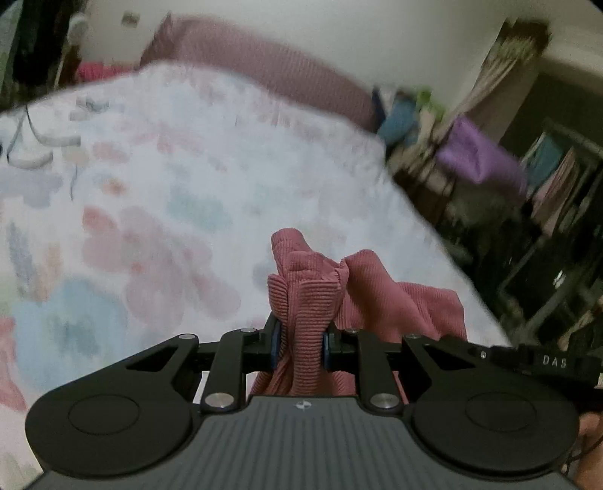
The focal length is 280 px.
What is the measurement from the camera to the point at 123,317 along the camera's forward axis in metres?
0.29

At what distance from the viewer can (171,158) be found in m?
0.67

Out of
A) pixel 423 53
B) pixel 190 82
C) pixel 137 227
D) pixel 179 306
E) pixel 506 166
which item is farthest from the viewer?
pixel 423 53

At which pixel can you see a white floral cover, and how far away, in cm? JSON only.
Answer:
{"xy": [181, 196], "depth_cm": 56.1}

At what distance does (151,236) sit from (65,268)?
0.16m

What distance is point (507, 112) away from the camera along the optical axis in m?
1.67

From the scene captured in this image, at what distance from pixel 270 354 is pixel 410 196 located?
2.02m

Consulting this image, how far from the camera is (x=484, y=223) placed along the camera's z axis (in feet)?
5.87

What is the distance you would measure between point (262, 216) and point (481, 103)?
1.94m

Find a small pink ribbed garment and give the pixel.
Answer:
(309, 297)

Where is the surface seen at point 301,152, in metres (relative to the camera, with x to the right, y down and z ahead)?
(-0.005, -0.462, 1.270)

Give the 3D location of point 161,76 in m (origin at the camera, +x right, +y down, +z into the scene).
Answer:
(-0.810, -1.006, 1.248)

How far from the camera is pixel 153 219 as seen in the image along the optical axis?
44.7 cm

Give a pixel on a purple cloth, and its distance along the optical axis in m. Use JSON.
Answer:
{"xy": [479, 150], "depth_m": 1.476}

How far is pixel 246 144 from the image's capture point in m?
1.01

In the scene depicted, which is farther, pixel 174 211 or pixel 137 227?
pixel 174 211

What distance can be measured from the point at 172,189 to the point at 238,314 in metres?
0.34

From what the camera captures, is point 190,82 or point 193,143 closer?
point 193,143

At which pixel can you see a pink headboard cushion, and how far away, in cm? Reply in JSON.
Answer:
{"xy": [270, 68], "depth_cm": 168.3}

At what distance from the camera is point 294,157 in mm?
1152

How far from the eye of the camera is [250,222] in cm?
61.6
